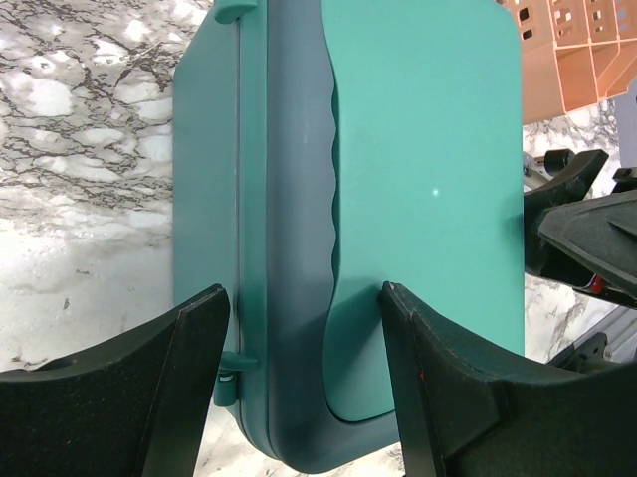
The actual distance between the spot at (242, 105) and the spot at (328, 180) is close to 4.1 centimeters.
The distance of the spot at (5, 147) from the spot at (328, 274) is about 19.6 centimeters.
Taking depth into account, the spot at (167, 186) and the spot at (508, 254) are 20.7 centimeters apart.
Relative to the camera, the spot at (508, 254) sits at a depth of 19.8 centimeters.
